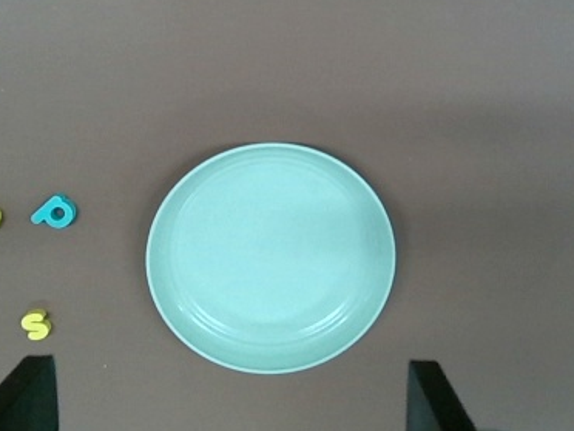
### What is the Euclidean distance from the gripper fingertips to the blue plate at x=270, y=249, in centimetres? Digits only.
33.1

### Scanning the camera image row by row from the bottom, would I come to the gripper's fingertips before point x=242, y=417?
no

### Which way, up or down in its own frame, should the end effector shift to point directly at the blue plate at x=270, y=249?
down

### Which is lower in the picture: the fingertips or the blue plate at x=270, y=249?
the fingertips

